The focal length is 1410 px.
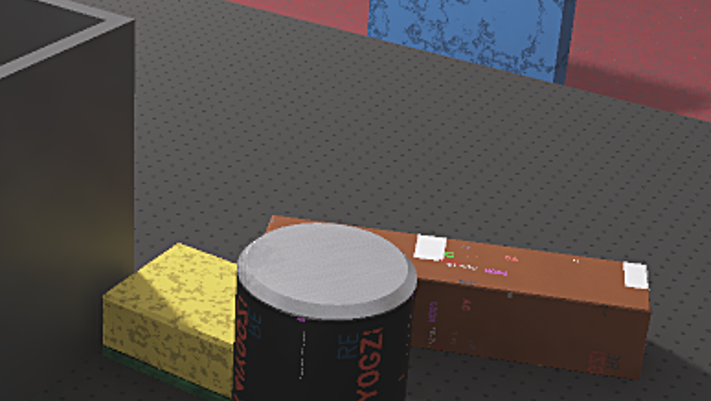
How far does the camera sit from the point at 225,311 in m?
0.678

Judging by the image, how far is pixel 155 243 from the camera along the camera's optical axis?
2.635 feet

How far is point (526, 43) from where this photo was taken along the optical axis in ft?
8.699

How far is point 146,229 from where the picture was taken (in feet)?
2.682

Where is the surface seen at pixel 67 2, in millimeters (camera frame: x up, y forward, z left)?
(94, 660, 138)

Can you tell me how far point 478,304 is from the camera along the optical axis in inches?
28.09

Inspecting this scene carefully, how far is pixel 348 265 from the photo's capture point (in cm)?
58.0

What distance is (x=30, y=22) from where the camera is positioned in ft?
2.195

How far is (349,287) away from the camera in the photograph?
0.564 meters
